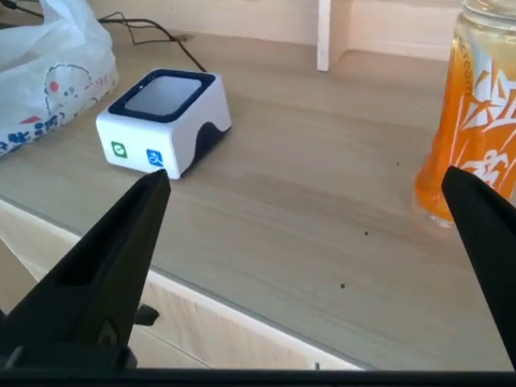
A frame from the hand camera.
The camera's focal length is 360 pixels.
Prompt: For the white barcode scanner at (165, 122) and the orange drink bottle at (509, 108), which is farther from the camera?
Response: white barcode scanner

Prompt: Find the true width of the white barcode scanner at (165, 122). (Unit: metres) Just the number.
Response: 0.138

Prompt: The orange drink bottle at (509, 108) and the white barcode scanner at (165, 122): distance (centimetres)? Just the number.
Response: 26.2

